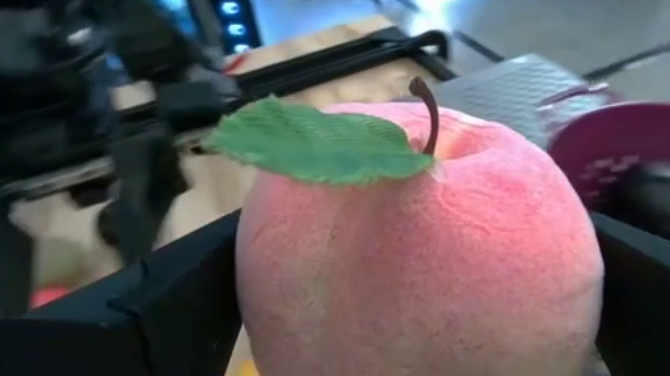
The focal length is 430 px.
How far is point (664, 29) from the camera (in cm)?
238.2
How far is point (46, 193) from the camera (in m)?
0.235
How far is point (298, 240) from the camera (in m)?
0.073
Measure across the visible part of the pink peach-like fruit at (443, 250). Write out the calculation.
True span: about 6.5 cm
Edge pixels: (236, 250), (598, 250)
Apparent span = 598 - 236 = 362 px
